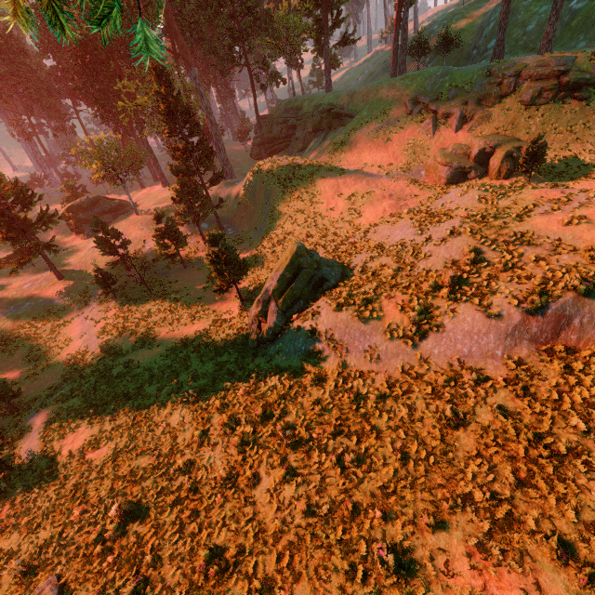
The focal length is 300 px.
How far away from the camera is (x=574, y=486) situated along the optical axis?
6.69 meters

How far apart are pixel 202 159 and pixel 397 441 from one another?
30.9 meters

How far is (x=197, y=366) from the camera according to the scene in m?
17.3

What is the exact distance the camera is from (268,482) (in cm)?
959

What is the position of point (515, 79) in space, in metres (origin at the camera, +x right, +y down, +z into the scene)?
(18.57, -18.57, 25.34)

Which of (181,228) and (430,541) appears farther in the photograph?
(181,228)

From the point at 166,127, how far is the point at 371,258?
88.0 ft

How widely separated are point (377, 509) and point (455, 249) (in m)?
10.4

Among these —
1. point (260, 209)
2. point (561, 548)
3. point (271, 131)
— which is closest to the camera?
point (561, 548)

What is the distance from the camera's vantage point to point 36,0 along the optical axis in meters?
1.22

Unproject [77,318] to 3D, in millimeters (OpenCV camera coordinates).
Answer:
(-21213, 2018, 28703)

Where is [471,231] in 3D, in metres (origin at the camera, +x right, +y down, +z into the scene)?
(7.70, -2.94, 13.15)

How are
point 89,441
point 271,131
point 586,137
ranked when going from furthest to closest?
point 271,131 > point 586,137 > point 89,441

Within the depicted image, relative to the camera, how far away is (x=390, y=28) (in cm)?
7188

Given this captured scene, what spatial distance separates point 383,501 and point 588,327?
309 inches

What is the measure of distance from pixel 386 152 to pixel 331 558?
110ft

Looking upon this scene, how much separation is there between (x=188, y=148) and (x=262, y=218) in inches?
392

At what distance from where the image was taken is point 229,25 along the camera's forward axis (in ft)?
124

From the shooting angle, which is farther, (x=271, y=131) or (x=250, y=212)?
(x=271, y=131)

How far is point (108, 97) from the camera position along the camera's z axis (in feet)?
160

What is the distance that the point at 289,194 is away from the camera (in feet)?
97.3

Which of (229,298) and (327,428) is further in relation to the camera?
(229,298)

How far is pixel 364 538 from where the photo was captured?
7234 millimetres
